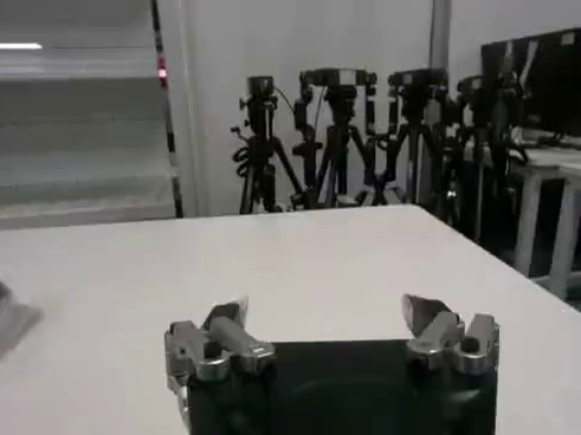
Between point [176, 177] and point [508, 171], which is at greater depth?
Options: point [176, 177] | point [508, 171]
point [508, 171]
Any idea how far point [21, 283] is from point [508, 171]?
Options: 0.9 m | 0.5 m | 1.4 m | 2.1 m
1.4 m
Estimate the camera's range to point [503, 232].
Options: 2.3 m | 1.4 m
1.4 m
